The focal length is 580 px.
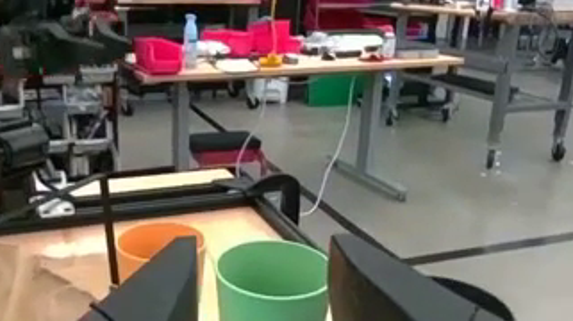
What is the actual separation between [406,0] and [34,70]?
4033mm

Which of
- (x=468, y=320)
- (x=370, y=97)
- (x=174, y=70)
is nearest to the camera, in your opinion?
(x=468, y=320)

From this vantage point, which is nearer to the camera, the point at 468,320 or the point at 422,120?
the point at 468,320

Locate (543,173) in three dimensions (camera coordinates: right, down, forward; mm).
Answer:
(1473, 79, 3601)

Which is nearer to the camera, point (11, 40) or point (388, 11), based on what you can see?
point (11, 40)

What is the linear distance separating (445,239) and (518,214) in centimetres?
54.0

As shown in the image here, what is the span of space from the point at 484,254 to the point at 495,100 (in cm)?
128.4

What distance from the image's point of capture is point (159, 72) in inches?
89.28

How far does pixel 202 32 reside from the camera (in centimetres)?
265.3

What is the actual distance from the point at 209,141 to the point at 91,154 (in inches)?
29.96

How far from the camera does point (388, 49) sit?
3.00 metres

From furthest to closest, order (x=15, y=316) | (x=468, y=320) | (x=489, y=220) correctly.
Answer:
(x=489, y=220), (x=15, y=316), (x=468, y=320)

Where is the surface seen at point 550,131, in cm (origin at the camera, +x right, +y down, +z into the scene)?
(187.0, -21.1, 445.1)

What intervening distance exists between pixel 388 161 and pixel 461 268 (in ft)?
4.09

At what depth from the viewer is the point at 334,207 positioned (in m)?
2.94

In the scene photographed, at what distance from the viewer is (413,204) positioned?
303.5 centimetres

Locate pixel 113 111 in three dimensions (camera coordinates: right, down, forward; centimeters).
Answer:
(-73.0, -20.6, 235.9)

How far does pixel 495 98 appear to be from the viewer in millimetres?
3572

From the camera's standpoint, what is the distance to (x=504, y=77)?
3524 mm

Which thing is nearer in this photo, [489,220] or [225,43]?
[225,43]

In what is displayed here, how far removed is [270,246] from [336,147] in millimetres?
3291

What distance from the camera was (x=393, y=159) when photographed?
12.037ft

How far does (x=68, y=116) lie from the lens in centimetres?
215.0
